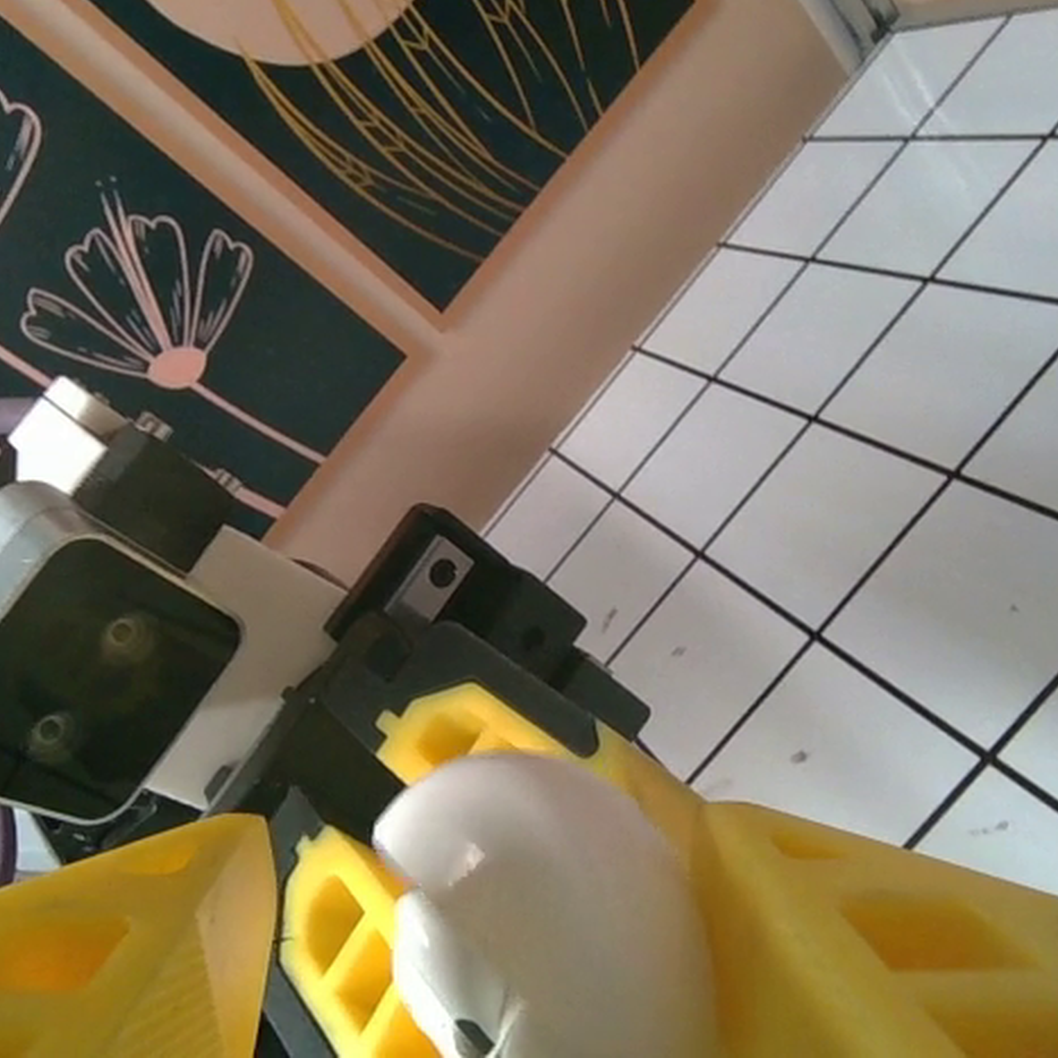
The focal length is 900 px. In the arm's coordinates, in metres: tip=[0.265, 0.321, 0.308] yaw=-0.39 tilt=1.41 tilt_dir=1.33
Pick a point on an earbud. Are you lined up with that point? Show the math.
Earbud: pixel (551, 927)
Where the gripper would land if lowered straight down: (476, 854)
Error right in the picture ≈ 0.010 m
Error up in the picture ≈ -0.012 m
Picture right, in the arm's axes = (cos(yaw), sin(yaw)) = (cos(-0.39), sin(-0.39)) = (0.925, -0.380)
Picture up, in the arm's axes = (-sin(yaw), cos(yaw)) = (0.380, 0.925)
Move = error right × picture right + error up × picture up = 0.010 × (0.925, -0.380) + (-0.012) × (0.380, 0.925) = (0.005, -0.015) m
Target = tip + move = (0.265, 0.321) + (0.005, -0.015) = (0.270, 0.306) m
Length of the move = √(0.005² + (-0.015)²) = 0.016 m
Lined up (within 0.02 m)? 0.016 < 0.02, so yes
